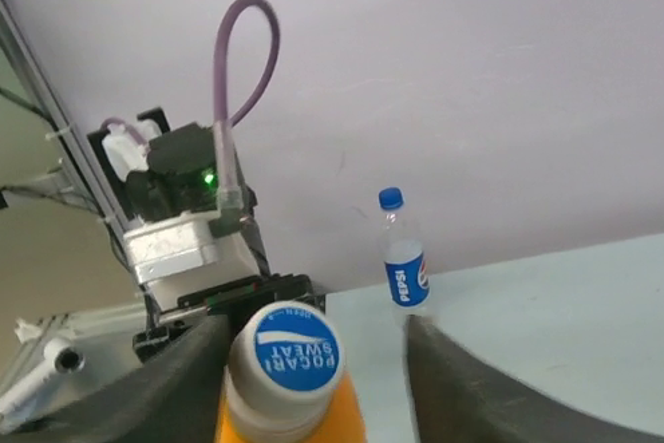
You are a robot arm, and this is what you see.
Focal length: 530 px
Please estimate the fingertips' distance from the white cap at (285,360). The gap is 0.6in.
